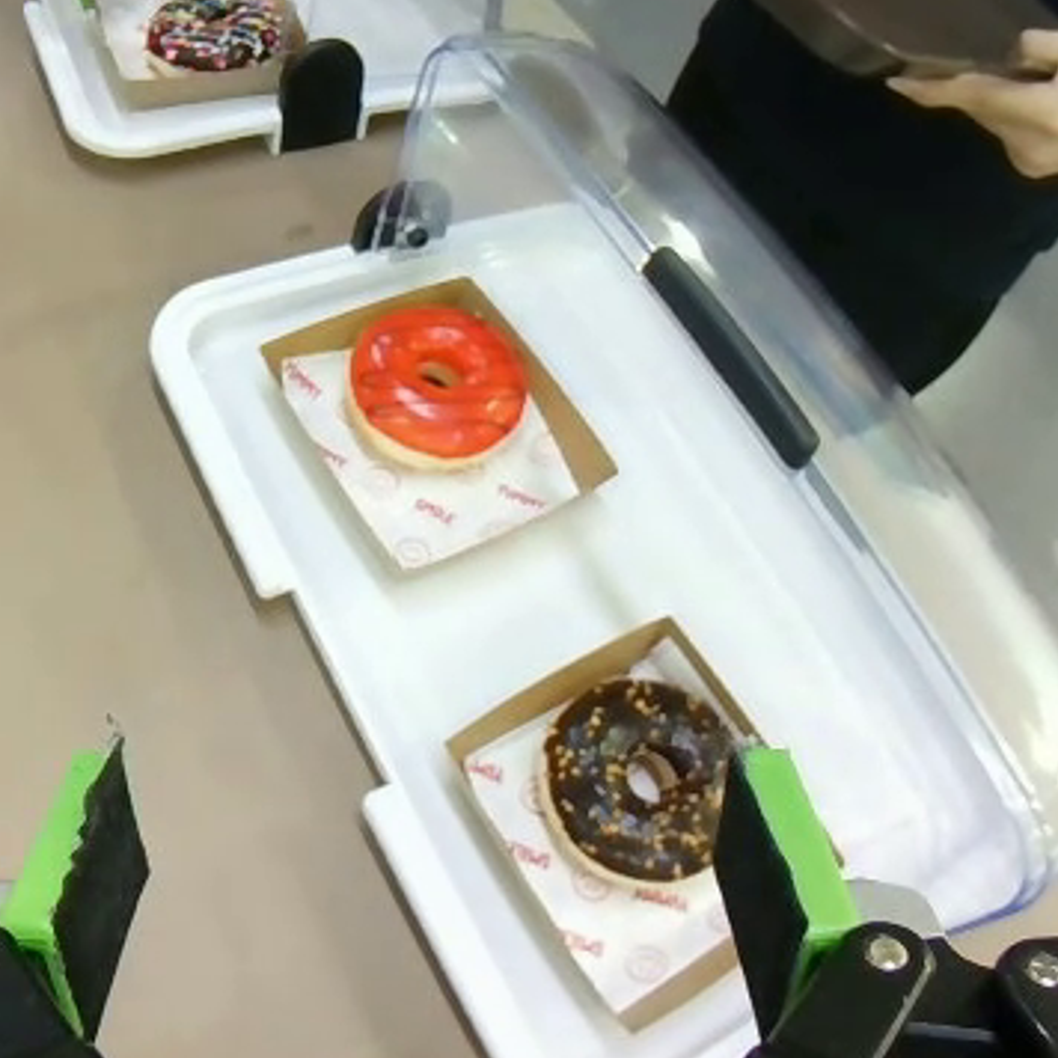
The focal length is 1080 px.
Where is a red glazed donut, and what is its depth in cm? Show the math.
Position in the image: (441, 390)
Edges: (349, 387), (524, 387)
Apparent size = 524 − 349 = 175 px
True size ≈ 8.7 cm
Distance from the camera = focal length × true size ÷ apparent size = 1080 × 8.7 ÷ 175 = 53.7 cm
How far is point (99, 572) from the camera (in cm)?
48.3
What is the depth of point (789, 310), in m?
0.383
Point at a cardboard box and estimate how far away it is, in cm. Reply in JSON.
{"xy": [658, 637], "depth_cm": 47.4}
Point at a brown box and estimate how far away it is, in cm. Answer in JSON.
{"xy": [554, 690], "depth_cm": 45.5}
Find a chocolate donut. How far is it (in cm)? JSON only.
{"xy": [625, 726], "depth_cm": 44.7}
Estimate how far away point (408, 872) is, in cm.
40.9
